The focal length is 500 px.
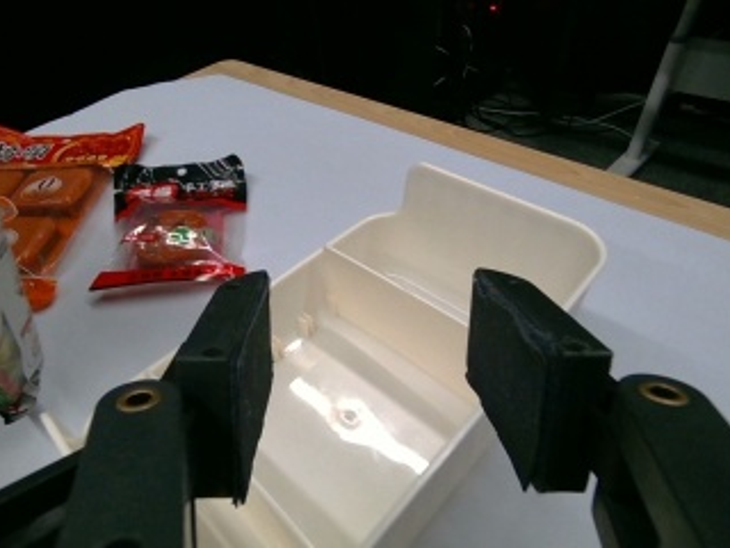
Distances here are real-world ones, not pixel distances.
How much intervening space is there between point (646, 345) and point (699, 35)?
1.538 meters

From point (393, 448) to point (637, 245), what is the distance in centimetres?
24.8

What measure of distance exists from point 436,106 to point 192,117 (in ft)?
4.609

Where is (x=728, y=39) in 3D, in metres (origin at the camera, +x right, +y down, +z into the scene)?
(1.003, -0.648, 1.439)

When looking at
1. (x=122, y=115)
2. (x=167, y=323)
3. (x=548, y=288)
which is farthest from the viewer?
(x=122, y=115)

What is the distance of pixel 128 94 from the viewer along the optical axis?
24.15 inches

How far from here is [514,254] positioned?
0.282 metres

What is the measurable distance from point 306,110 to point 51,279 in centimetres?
33.2

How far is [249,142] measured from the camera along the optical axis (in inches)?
20.14

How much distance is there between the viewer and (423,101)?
68.17 inches

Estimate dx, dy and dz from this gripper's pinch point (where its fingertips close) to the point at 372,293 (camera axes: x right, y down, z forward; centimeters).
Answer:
(0.3, 0.5, 17.6)

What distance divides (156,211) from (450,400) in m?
0.275

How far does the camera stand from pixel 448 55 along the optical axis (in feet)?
6.002

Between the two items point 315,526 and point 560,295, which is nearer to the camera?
point 315,526

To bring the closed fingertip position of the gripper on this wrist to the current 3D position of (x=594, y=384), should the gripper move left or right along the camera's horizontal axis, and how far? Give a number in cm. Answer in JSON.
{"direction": "right", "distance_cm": 3.2}

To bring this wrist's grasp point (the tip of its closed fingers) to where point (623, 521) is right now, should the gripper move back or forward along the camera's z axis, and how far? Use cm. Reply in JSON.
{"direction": "back", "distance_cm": 4.6}

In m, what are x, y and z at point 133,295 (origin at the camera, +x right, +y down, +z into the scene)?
(-0.169, 0.016, 0.350)

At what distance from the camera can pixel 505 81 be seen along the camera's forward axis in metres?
2.119

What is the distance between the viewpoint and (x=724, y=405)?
28.0 cm

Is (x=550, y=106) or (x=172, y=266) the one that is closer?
(x=172, y=266)

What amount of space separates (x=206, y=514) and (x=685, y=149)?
77.63 inches

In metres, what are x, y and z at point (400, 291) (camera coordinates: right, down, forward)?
(0.019, 0.009, 0.271)

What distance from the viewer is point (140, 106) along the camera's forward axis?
23.07 inches

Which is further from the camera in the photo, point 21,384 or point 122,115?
point 122,115

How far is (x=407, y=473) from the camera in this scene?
0.248 m

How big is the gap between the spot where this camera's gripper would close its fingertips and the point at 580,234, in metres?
0.174

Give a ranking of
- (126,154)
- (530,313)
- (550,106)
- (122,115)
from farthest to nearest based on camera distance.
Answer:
(550,106)
(122,115)
(126,154)
(530,313)
